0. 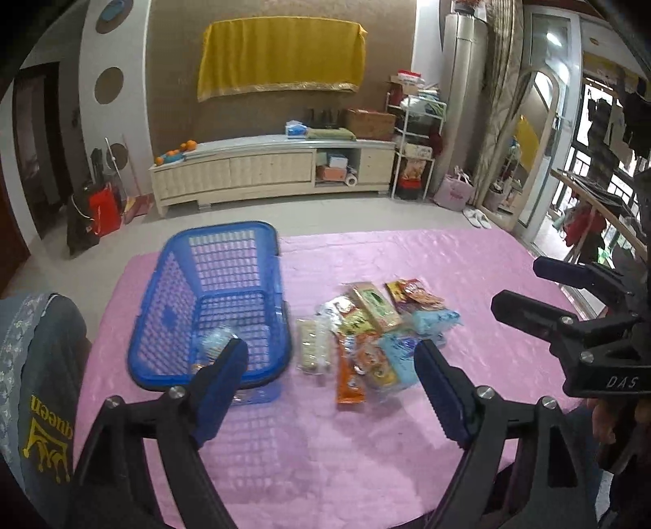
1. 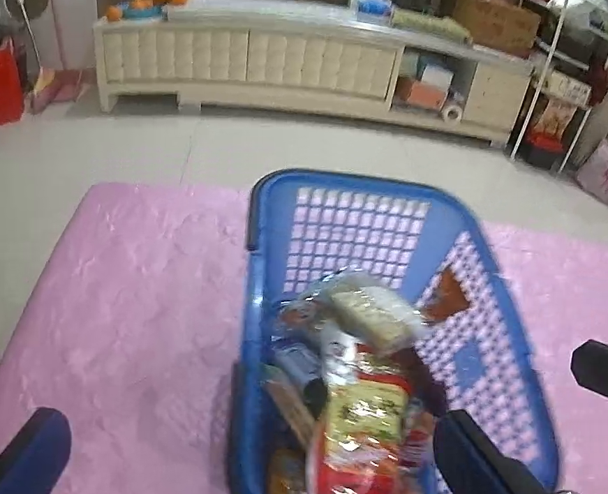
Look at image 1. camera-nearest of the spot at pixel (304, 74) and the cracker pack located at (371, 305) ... The cracker pack located at (371, 305)
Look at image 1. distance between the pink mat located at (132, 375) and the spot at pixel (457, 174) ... 55 in
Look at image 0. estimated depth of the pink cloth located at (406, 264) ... 20 in
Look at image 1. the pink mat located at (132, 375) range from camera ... 12 in
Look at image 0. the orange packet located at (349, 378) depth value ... 12 in
